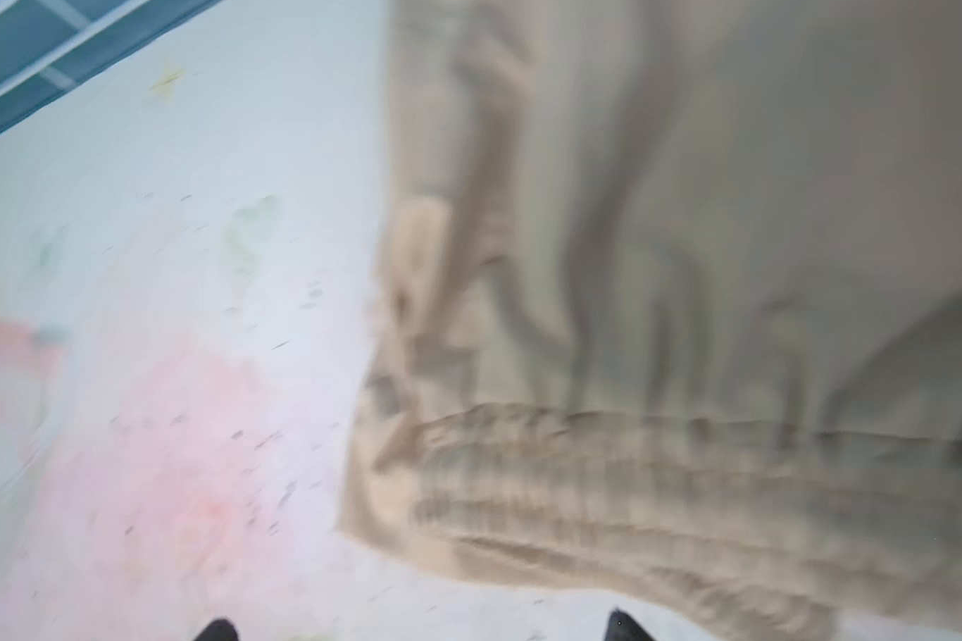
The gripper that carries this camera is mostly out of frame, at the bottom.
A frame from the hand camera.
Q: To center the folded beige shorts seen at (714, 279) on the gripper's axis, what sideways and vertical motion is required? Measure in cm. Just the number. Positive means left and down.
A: [-9.2, -4.5]
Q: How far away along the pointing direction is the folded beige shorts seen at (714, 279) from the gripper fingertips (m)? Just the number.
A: 0.075
